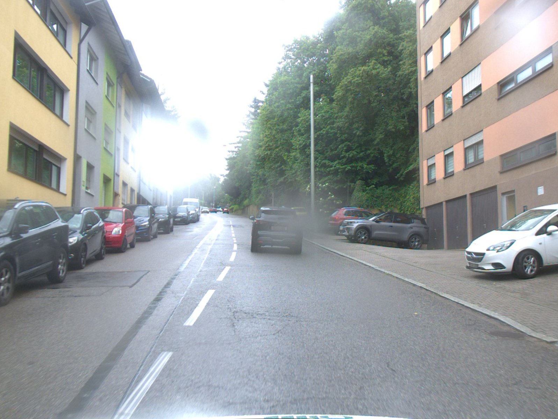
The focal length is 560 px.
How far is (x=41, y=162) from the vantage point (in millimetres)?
20525

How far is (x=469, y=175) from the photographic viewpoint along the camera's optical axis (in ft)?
79.4

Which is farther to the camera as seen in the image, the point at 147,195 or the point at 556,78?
the point at 147,195

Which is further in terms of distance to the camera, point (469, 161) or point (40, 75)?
point (469, 161)

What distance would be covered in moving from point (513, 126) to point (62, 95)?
17.8 metres

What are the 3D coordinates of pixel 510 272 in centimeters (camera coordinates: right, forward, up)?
(487, 1187, -126)

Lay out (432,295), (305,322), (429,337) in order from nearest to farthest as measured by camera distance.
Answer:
(429,337) → (305,322) → (432,295)

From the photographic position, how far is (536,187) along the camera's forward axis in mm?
18983

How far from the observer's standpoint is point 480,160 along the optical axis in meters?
23.3

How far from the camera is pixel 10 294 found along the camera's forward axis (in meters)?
9.18

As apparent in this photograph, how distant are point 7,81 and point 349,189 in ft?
90.4

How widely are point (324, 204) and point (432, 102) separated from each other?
1228 centimetres

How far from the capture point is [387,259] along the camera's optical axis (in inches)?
687

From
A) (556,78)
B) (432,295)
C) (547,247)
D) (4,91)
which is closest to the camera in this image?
(432,295)

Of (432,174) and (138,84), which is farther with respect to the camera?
(138,84)

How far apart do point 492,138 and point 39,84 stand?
17.2 m

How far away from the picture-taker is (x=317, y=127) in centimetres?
4128

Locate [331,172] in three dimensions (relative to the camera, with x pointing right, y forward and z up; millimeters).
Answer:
(3678, 39340, 2451)

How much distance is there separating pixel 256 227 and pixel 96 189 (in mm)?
12786

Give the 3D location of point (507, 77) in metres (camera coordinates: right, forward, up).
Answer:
(8.60, 21.10, 4.70)

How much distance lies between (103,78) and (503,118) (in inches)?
785

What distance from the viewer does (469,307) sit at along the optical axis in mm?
9340

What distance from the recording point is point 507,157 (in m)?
21.1
